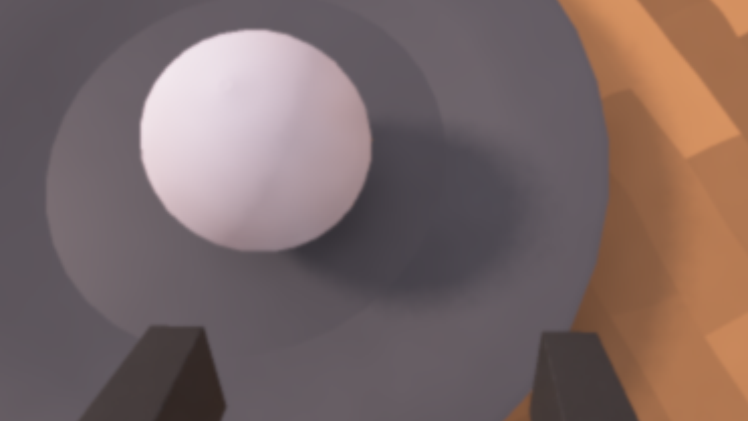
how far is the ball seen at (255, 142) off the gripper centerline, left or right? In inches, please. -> Left: 1.3 in.
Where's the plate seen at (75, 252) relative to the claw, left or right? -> Left.
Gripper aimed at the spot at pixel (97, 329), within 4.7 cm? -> Nope.
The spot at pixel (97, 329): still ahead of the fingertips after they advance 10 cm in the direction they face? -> Nope.
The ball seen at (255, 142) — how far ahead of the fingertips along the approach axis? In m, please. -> 0.052 m.
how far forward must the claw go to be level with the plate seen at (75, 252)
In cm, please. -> 8.0 cm.
